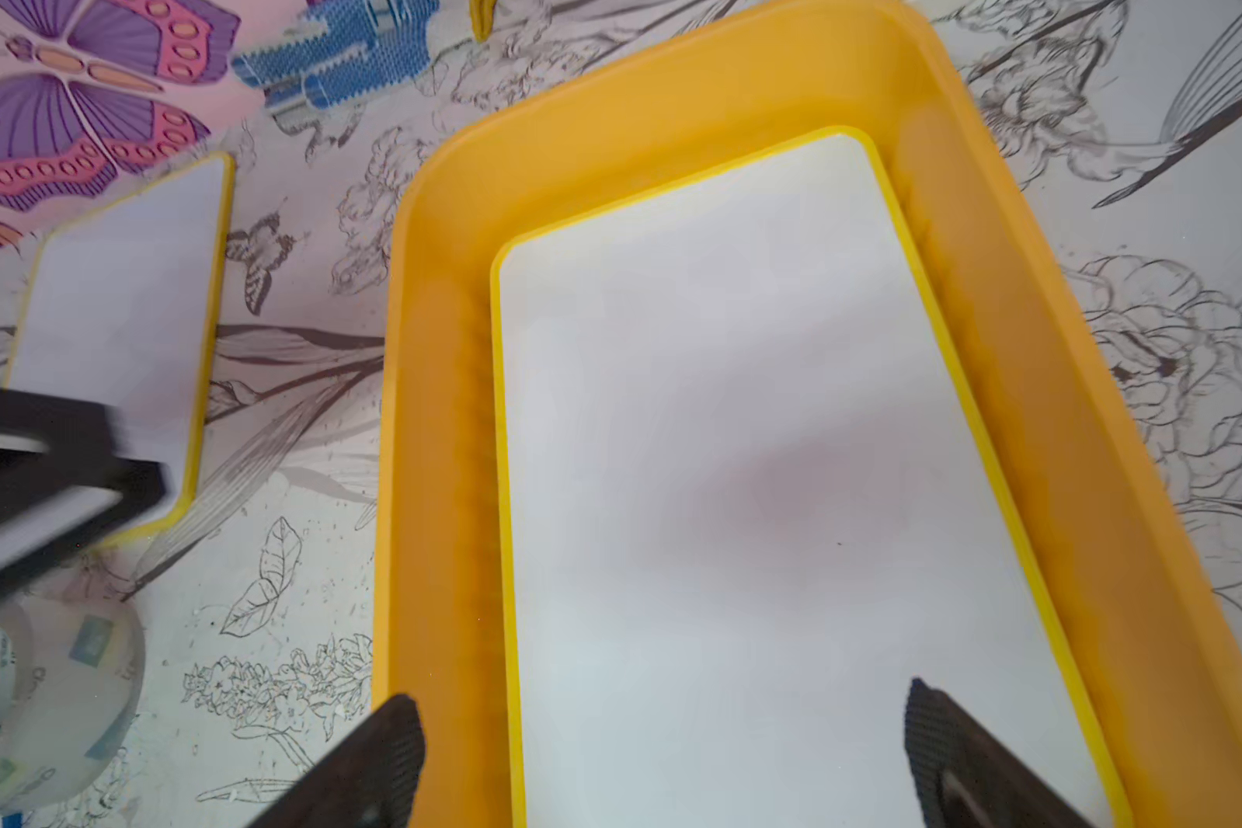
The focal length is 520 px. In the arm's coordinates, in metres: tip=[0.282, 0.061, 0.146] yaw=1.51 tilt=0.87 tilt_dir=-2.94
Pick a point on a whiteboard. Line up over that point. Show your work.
Whiteboard: pixel (766, 554)
Where the gripper would land: (761, 679)
Gap right in the picture ≈ 0.005 m
Gap up in the picture ≈ 0.046 m
Picture right, in the arm's axes = (cos(yaw), sin(yaw)) = (cos(1.51), sin(1.51)) = (0.061, 0.998)
Picture up, in the arm's axes = (-sin(yaw), cos(yaw)) = (-0.998, 0.061)
Move = gap right × picture right + gap up × picture up = 0.005 × (0.061, 0.998) + 0.046 × (-0.998, 0.061) = (-0.046, 0.008) m
Target = tip + move = (0.282, 0.061) + (-0.046, 0.008) = (0.236, 0.069) m
Distance to move = √((-0.046)² + 0.008²) = 0.047 m
Lined up before the move (within 0.02 m)? 0.047 ≥ 0.02, so no
